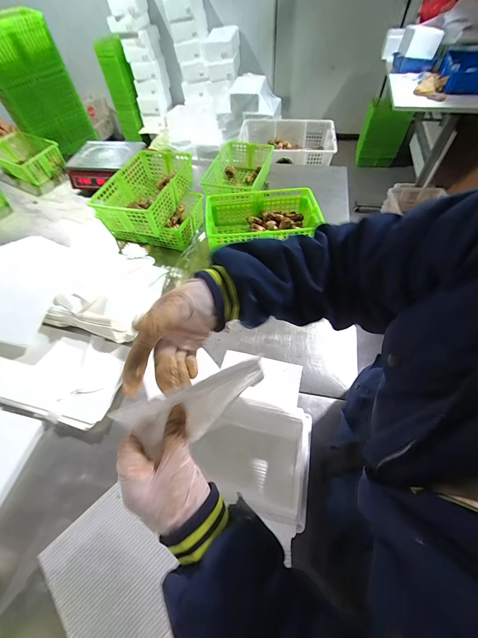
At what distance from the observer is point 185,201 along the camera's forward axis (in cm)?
94.7

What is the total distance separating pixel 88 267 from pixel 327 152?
41.58 inches

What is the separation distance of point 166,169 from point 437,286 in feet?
3.230

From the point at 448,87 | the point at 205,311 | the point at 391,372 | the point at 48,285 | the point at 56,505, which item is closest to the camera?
the point at 391,372

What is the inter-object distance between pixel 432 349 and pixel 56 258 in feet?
3.723

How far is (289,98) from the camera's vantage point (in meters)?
2.180

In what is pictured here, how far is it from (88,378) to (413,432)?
697 millimetres

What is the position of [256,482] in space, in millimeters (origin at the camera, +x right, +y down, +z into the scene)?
(33, 308, 496)

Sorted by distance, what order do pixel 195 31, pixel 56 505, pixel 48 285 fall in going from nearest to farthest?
pixel 56 505 < pixel 48 285 < pixel 195 31

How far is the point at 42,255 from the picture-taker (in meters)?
0.947

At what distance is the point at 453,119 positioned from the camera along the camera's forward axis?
130.5cm

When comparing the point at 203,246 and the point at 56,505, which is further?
the point at 203,246

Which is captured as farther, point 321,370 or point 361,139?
point 361,139

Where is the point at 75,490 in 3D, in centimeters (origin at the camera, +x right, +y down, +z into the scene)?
(-34.9, 36.7, 56.3)

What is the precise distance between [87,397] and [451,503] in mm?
695

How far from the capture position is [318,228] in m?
0.360

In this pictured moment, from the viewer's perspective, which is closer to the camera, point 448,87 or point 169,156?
point 169,156

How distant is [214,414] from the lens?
0.963ft

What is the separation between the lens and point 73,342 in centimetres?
73.1

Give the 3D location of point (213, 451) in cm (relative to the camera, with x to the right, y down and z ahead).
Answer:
(-4.9, 26.0, 51.9)

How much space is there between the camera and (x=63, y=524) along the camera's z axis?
532 millimetres

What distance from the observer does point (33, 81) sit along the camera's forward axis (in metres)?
1.208

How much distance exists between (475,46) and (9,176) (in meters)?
2.434
